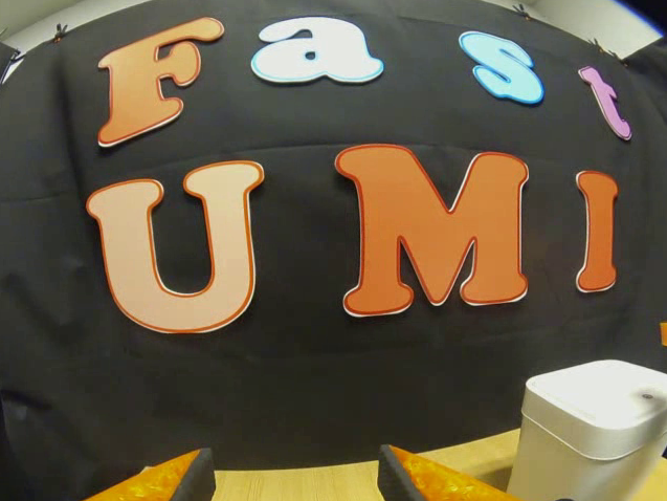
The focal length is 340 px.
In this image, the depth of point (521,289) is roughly 54.6 centimetres.
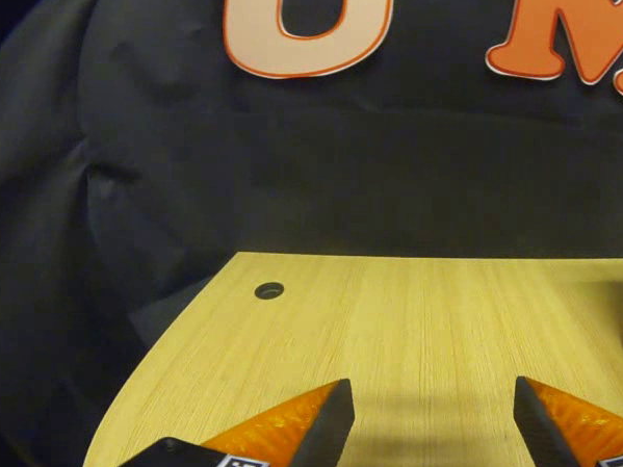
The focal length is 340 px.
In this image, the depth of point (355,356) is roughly 36.2 centimetres.
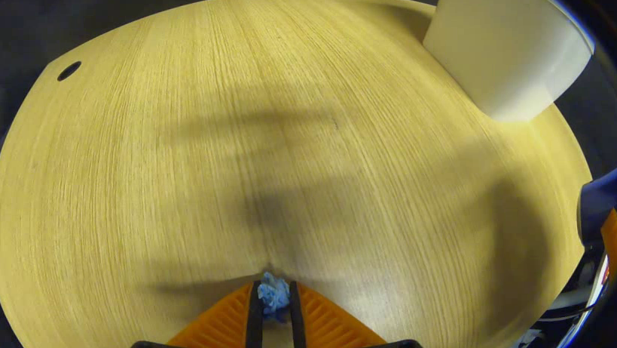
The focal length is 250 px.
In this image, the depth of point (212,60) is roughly 23.0 centimetres.
